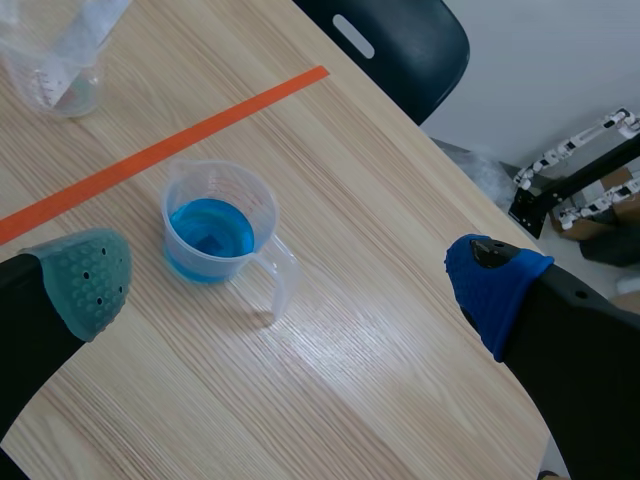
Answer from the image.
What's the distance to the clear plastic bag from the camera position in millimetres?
1805

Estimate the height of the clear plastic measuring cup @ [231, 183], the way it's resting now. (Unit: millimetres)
84

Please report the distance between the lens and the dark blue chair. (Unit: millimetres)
687

